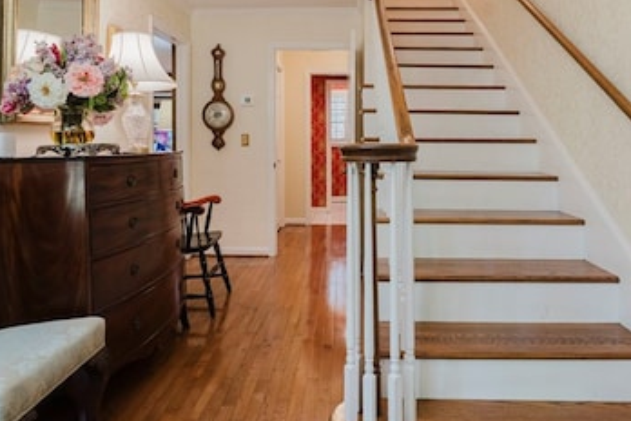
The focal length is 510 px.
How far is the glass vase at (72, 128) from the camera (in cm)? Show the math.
Edges: (50, 131), (94, 131)
True span ≈ 18.7 cm
Span in pixels = 94 − 50 = 44 px
Distance from the camera = focal length × true span / span in pixels = 510 × 18.7 / 44 = 216.8 cm
